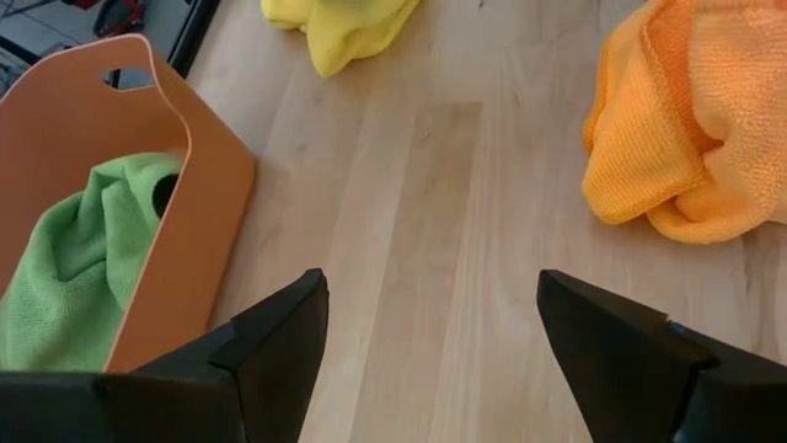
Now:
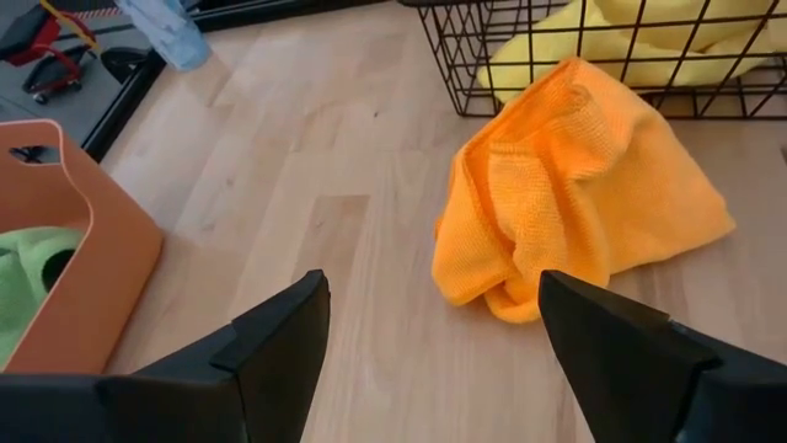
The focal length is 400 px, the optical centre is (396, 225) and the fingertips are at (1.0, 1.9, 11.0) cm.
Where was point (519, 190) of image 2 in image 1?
[746, 61]
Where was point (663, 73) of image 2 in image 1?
out of view
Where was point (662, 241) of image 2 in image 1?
out of view
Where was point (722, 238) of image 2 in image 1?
out of view
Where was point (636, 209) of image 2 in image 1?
out of view
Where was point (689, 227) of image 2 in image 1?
out of view
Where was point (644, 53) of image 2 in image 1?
out of view
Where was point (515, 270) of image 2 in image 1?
[705, 177]
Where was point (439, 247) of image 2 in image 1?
[598, 152]
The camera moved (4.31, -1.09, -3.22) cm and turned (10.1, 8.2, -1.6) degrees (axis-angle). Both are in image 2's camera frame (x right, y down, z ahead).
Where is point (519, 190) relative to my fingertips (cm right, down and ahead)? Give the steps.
In image 1: (746, 61)
Lens distortion: small
Corrected for the turn = (746, 61) rotated by (-10.1, -8.2, 1.6) degrees = (645, 158)
Shift in x = 645 - 519 = 126 px
Pixels from centre = 645 - 396 = 249 px
Depth = (focal length * move right - pixels from centre * move ahead) / shift = (400 * 4.31 - 249 * (-3.22)) / 126 = (1724 - (-801.78)) / 126 = 2525.78 / 126 = 20.0 cm
Right of the camera = (x - centre x) * depth / focal length = (519 - 396) * 20.0 / 400 = 6.2 cm
Down from the camera = (y - centre y) * depth / focal length = (190 - 225) * 20.0 / 400 = -1.8 cm
Offset = (right, down, depth) - fingertips = (6.2, -1.8, 20.0) - (1.0, 1.9, 11.0) = (5.2, -3.7, 9.0) cm
Between the fingers? no
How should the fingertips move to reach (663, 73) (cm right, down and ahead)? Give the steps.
In image 1: out of view, so can't triangulate
Depth by eye ≈ 25.3 cm
Right of the camera ≈ 17.1 cm
Down from the camera ≈ -9.8 cm
Offset = (right, down, depth) - fingertips = (17.1, -9.8, 25.3) - (1.0, 1.9, 11.0) = (16.1, -11.7, 14.3) cm
Between the fingers? no
